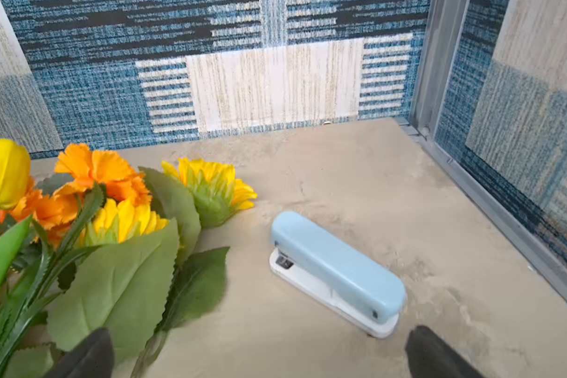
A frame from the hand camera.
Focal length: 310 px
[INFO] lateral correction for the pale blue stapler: Right
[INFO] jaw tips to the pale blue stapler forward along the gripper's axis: 11 centimetres
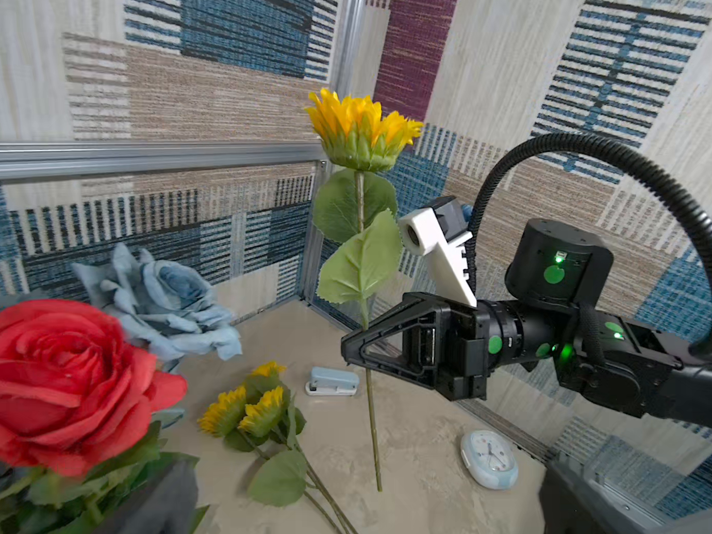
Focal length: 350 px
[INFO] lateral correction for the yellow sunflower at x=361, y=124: Left
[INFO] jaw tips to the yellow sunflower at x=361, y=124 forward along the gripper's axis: 17 centimetres
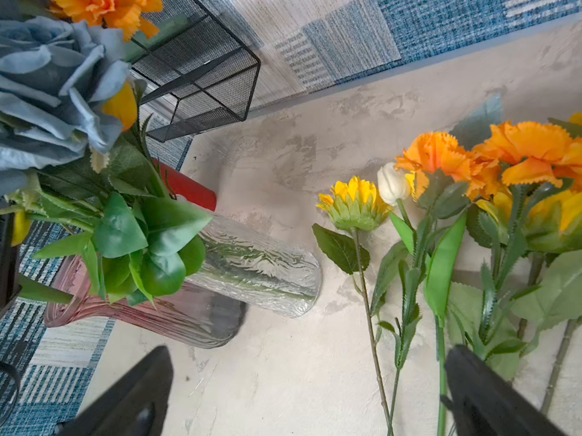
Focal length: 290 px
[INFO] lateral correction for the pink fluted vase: Left
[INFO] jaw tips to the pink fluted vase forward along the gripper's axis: 19 centimetres
